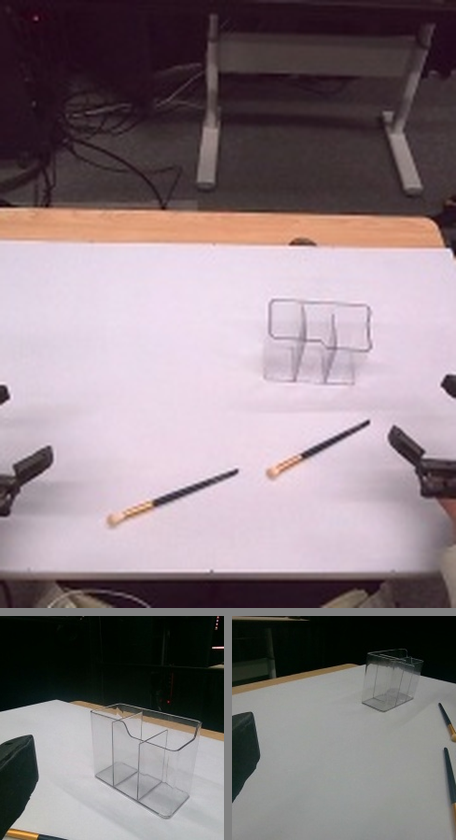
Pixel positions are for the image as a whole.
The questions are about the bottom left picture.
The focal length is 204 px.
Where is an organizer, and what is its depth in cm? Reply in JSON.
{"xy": [146, 756], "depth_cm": 21.9}
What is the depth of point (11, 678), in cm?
106.7
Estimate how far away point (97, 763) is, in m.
0.290
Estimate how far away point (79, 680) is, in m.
1.466
